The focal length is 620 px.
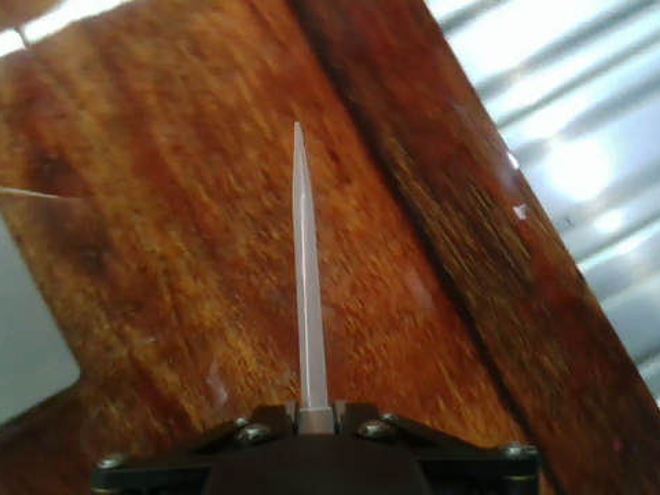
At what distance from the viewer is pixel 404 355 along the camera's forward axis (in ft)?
1.024

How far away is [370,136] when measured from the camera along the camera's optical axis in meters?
0.314

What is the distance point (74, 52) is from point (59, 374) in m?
0.165

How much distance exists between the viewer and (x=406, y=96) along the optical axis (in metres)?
0.313

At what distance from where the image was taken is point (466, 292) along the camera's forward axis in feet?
1.017

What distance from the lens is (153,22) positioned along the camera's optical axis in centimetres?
32.4

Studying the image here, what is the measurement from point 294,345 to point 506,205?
127 millimetres

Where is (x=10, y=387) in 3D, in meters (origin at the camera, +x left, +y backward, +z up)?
(0.132, -0.258, -0.058)

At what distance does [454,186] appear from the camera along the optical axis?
0.311 metres

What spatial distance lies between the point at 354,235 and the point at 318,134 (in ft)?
0.181

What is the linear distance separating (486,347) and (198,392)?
147 millimetres

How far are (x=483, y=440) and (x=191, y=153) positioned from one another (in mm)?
206

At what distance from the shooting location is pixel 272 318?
1.040 ft

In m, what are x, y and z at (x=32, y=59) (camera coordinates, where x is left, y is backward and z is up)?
(0.157, -0.328, 0.099)

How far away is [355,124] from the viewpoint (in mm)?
315

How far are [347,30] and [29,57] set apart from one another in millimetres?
168

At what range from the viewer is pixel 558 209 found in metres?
0.309

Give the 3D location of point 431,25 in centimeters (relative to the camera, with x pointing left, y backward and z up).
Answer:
(-5.1, -31.3, 11.2)
